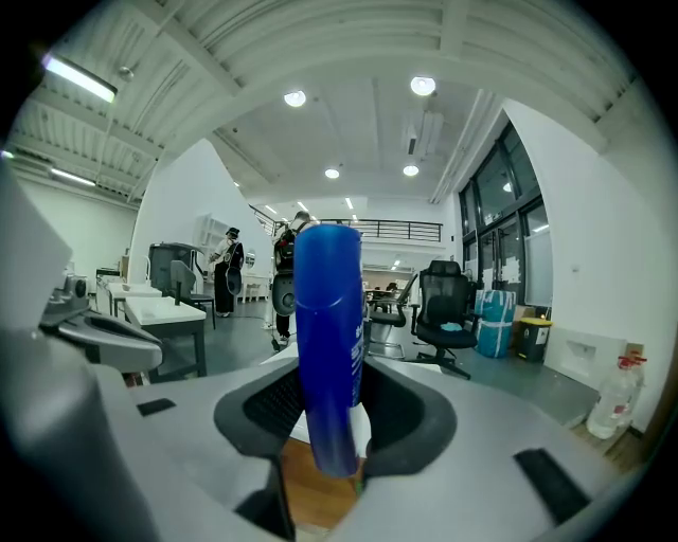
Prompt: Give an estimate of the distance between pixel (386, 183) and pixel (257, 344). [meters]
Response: 6.717

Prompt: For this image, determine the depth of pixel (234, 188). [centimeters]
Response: 330.2

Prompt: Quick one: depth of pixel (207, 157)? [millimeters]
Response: 2314

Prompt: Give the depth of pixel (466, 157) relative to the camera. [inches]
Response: 120.8

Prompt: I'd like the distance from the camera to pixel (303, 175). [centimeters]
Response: 609.0

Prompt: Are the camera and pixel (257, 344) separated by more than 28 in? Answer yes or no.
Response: yes

